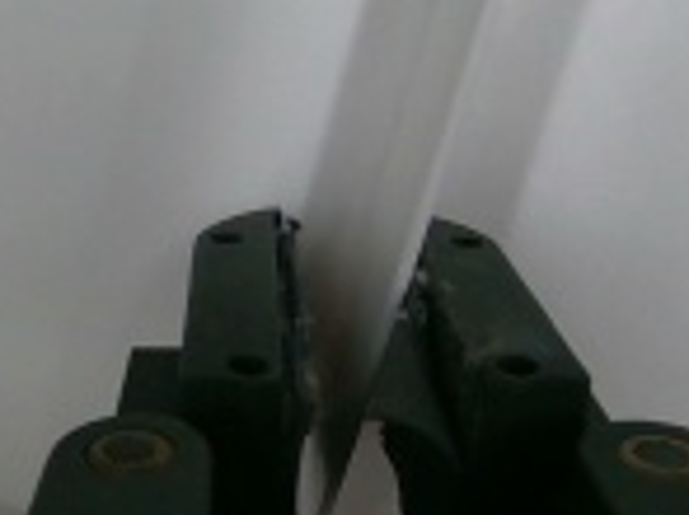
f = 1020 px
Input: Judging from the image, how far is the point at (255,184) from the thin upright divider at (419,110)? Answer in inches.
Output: ~1.2 in
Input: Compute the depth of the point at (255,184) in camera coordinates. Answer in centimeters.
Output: Around 17.6 cm.
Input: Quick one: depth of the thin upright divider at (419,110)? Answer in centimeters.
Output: Its depth is about 16.8 cm.
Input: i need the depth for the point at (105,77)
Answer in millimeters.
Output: Estimated at 174 mm.
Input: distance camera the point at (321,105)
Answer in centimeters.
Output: The depth is 17.4 cm.
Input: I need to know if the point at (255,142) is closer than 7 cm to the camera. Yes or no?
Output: No
